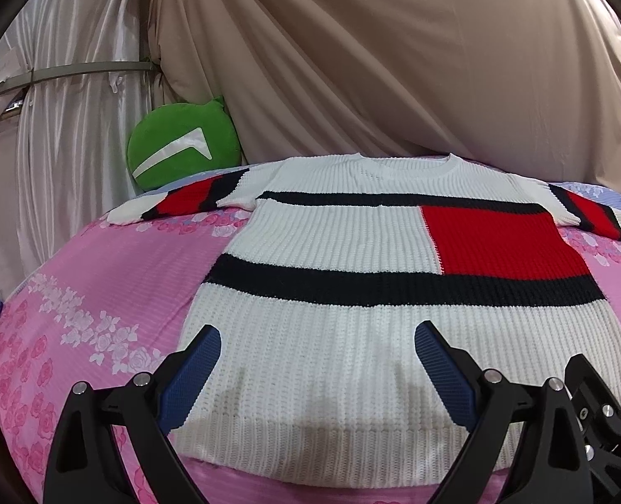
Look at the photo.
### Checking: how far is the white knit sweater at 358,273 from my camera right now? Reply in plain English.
The distance from the camera to the white knit sweater at 358,273 comes out to 25.0 centimeters.

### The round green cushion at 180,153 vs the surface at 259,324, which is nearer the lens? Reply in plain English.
In the comparison between the round green cushion at 180,153 and the surface at 259,324, the closer to the camera is the surface at 259,324.

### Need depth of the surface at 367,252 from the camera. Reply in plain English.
The distance between the lens and the surface at 367,252 is 27.8 centimeters.

